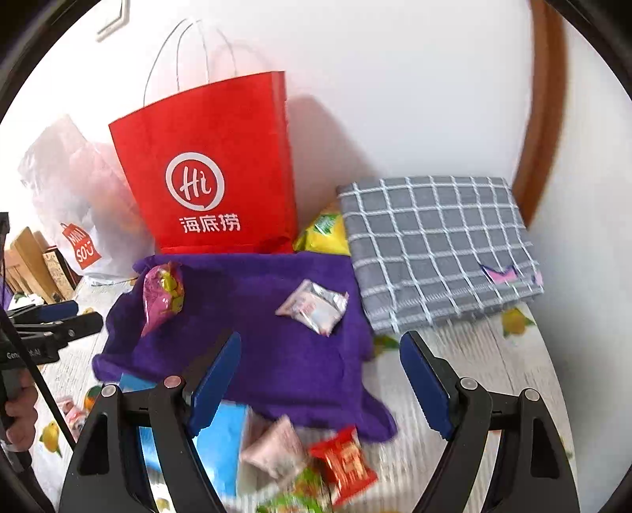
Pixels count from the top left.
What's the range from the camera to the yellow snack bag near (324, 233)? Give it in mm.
About 347mm
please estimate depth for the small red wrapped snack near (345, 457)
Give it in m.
About 0.161m
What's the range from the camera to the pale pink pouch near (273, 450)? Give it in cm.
About 15.1cm
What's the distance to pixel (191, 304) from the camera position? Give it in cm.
About 31.3cm
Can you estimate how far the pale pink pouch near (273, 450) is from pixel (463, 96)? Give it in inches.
About 20.0in
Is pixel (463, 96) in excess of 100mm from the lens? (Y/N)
Y
